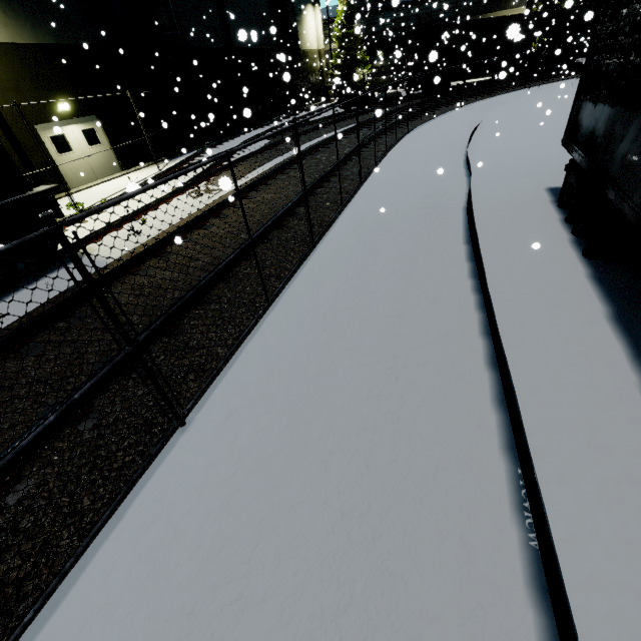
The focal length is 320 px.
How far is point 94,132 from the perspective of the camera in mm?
15016

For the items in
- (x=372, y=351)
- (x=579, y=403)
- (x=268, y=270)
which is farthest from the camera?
(x=268, y=270)

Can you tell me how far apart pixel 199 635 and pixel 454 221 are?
7.73 meters

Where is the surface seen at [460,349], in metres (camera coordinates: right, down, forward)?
(1.80, 0.37, 4.12)

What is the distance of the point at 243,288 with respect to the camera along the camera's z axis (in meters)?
5.17

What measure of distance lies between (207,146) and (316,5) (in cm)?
3108

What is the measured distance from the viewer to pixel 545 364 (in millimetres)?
3139

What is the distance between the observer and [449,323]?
457 centimetres

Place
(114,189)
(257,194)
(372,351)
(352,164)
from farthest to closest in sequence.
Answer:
1. (114,189)
2. (352,164)
3. (257,194)
4. (372,351)

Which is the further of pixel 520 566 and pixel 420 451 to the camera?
pixel 420 451

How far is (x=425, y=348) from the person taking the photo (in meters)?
4.21

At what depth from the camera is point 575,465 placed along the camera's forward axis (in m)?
2.37

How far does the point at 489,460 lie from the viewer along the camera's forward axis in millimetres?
2949

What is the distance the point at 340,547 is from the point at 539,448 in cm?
174

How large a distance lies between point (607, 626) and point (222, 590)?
226 cm

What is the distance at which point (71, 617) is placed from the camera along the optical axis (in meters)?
2.16

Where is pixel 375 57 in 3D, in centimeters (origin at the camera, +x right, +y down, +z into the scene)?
(666, -3207, 3909)

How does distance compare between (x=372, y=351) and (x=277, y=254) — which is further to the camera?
(x=277, y=254)

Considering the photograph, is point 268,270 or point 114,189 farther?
point 114,189

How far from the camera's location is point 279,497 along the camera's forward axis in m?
2.65

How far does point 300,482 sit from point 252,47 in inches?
1302

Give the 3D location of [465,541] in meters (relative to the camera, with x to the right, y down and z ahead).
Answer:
(1.13, 1.72, 2.50)

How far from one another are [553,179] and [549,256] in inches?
154
